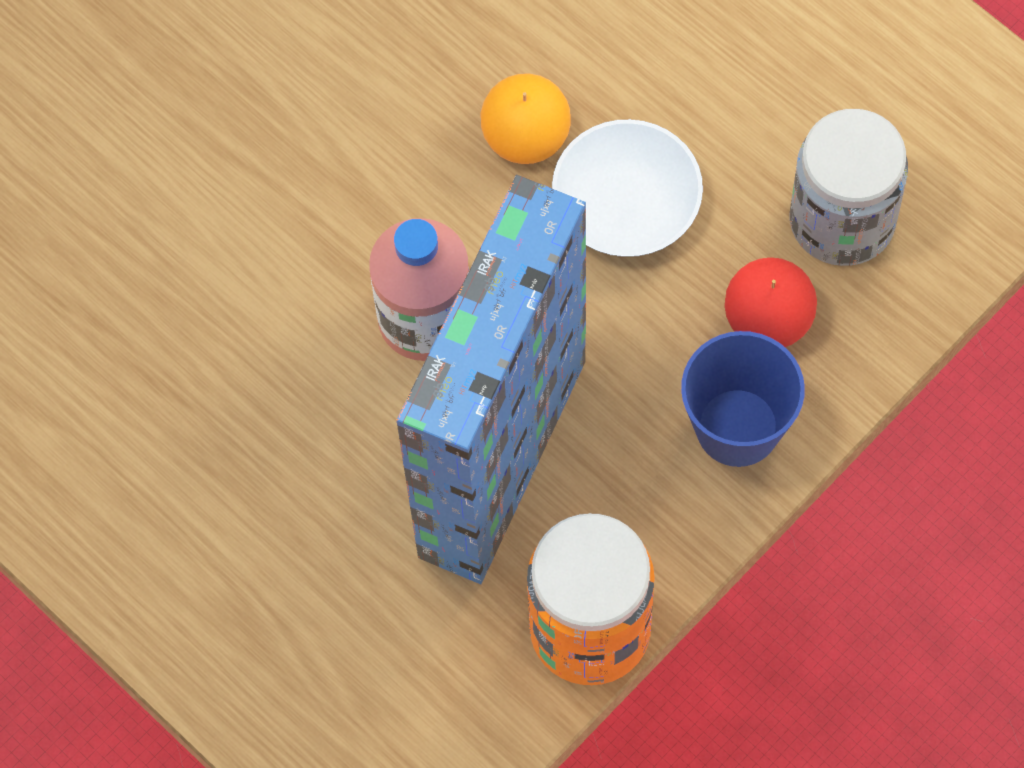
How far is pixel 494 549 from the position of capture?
220.9 centimetres

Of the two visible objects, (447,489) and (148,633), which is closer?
(447,489)

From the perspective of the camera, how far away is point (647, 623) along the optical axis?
2127 millimetres

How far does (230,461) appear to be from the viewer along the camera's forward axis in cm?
225.2

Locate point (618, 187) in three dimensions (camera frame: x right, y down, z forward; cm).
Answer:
(7.9, -14.6, 232.0)

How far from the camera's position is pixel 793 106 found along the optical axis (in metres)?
2.35

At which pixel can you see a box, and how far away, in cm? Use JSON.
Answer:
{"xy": [496, 379], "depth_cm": 197.0}

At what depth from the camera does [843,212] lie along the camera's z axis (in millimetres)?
2209

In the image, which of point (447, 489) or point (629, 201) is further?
point (629, 201)

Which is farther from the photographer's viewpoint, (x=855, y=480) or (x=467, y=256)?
(x=855, y=480)

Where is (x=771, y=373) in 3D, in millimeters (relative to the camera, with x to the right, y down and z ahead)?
(184, -7, 2222)

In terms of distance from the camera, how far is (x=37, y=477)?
2251 millimetres

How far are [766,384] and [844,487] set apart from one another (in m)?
0.94

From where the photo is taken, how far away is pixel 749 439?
2245mm

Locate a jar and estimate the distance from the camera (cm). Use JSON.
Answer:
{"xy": [848, 187], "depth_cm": 219.6}

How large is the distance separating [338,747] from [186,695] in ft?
0.37

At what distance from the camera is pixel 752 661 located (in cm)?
309.3

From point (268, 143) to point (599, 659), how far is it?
0.49 metres

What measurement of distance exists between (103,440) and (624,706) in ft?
3.13
